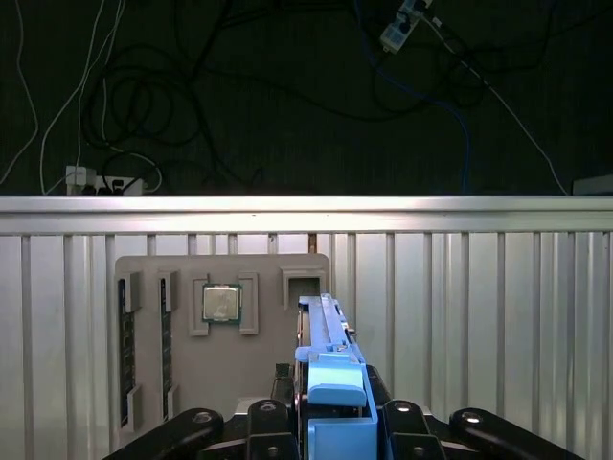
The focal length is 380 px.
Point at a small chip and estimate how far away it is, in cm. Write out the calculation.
Position in the image: (220, 297)
Edges: (203, 302), (239, 302)
Size in pixels = 239 - 203 = 36 px
Physical size ~ 3.4 cm
Distance from the camera = focal length * physical size / size in pixels = 380 * 3.4 / 36 = 35.9 cm
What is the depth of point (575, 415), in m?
0.41
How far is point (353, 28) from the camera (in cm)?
122.6
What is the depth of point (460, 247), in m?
0.40
